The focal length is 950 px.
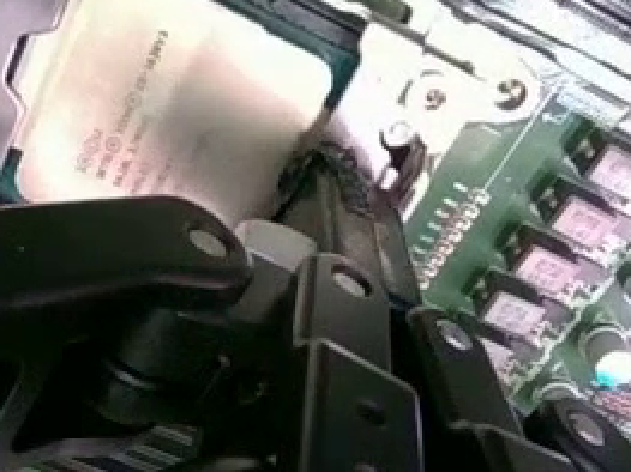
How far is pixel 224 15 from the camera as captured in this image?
13.9 centimetres

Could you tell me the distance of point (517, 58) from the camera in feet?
0.500

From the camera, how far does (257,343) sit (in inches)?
4.50

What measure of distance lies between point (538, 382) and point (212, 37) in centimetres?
9.5

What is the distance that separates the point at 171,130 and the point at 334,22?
0.099 ft

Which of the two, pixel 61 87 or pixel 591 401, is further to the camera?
pixel 591 401

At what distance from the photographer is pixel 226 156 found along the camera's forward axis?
0.151 metres

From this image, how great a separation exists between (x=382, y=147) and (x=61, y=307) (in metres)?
0.074

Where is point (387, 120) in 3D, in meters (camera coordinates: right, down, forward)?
(0.011, -0.018, 0.150)

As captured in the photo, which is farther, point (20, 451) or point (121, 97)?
point (121, 97)

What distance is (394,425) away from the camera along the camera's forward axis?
0.310ft

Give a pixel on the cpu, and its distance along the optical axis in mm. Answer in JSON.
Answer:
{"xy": [193, 104], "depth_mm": 147}

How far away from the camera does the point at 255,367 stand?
0.111m

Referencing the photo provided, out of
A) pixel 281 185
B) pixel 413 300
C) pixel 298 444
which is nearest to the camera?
pixel 298 444

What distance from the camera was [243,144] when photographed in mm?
150

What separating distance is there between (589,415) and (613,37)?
0.198 ft

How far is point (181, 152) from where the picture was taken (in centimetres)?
15.1

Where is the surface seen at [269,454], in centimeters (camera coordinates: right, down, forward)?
(-0.4, 2.1, 9.2)
